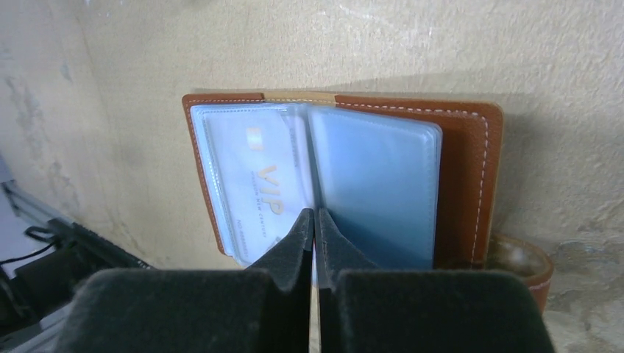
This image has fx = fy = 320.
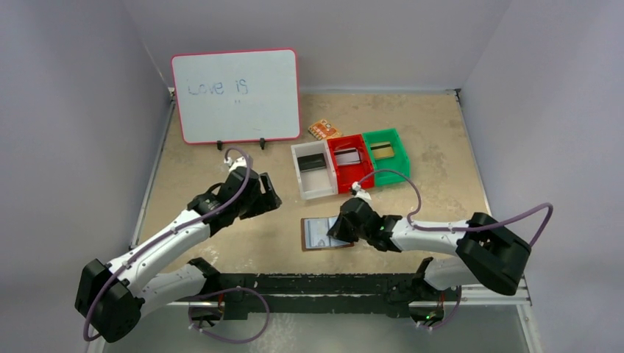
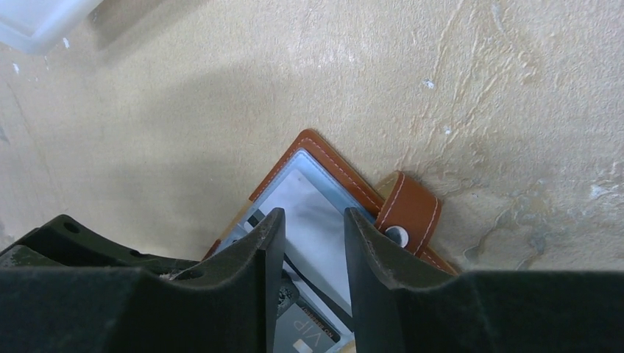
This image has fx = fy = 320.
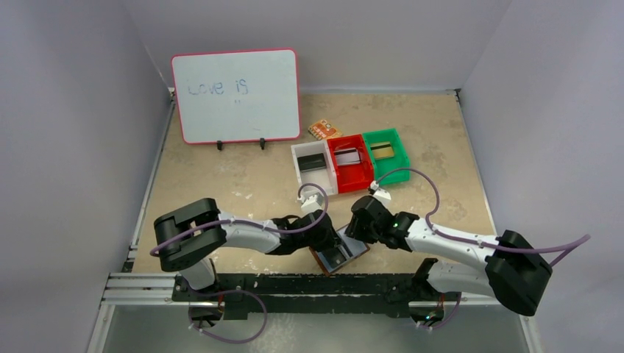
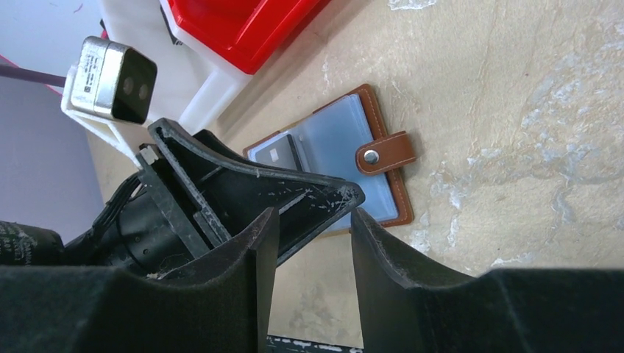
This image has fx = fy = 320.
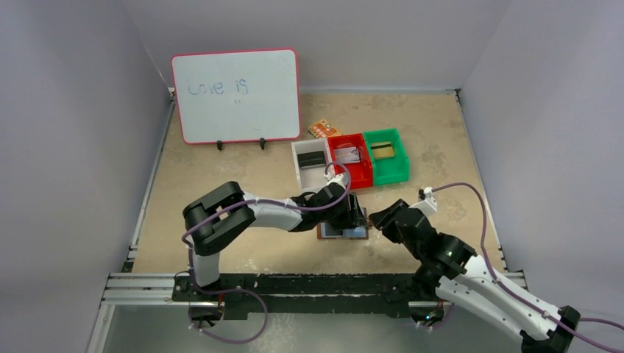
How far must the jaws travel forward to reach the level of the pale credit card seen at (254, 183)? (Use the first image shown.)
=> 0.017 m
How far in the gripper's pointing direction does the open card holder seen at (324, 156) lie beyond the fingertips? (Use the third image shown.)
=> 0.020 m
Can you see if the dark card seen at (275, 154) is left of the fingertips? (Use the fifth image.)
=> Yes
